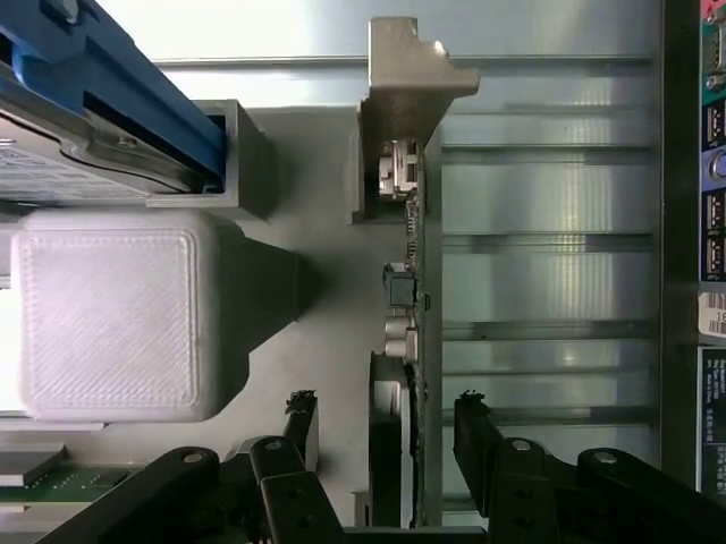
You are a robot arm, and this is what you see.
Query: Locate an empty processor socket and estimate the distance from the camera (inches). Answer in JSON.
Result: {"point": null, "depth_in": null}
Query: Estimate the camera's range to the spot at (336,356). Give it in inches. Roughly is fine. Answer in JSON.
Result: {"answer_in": 8}
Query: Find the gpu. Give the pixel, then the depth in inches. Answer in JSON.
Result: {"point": [398, 340], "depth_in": 5}
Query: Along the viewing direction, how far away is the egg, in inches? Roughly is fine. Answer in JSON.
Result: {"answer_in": null}
